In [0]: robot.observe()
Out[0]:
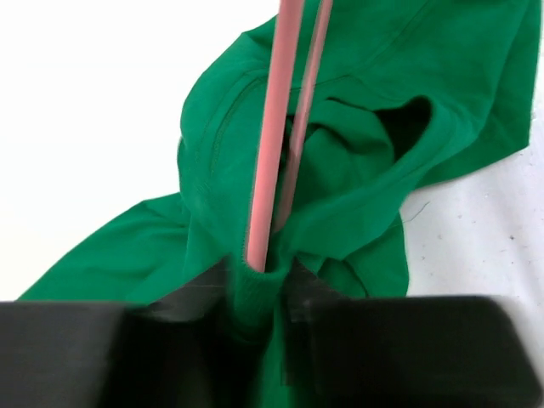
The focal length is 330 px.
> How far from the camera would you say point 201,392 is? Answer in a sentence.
The camera sees point 201,392 at a depth of 2.6 inches.
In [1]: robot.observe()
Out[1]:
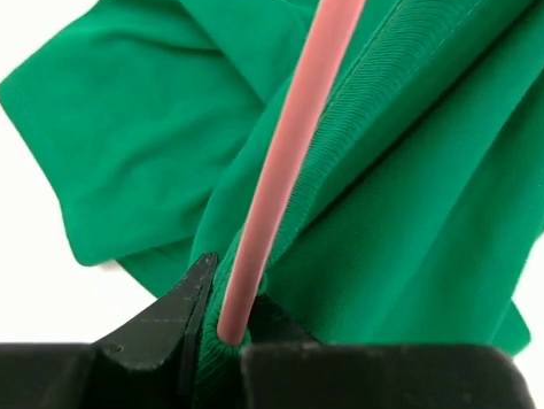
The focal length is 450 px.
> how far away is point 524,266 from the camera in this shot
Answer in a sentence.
Seen from the camera, point 524,266 lies at a depth of 8.7 inches.
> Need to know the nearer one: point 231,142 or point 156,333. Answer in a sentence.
Between point 156,333 and point 231,142, the nearer to the camera turns out to be point 156,333.
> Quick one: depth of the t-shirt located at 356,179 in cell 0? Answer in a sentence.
The camera is separated from the t-shirt located at 356,179 in cell 0 by 8.5 inches.
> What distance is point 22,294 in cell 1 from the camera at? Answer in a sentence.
The picture puts point 22,294 in cell 1 at a depth of 12.3 inches.
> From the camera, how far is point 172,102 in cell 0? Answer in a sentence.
From where the picture was taken, point 172,102 in cell 0 is about 12.0 inches away.
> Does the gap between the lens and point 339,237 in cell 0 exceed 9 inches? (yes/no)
No.
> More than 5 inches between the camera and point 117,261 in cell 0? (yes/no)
Yes.
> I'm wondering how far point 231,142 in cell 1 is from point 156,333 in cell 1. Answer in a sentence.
The direct distance between point 156,333 in cell 1 and point 231,142 in cell 1 works out to 7.5 inches.
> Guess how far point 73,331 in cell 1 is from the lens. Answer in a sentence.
From where the picture was taken, point 73,331 in cell 1 is about 11.9 inches away.
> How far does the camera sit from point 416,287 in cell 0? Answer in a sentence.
Point 416,287 in cell 0 has a depth from the camera of 10.1 inches.
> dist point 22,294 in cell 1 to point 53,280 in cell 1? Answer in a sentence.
The 3D distance between point 22,294 in cell 1 and point 53,280 in cell 1 comes to 1.3 inches.
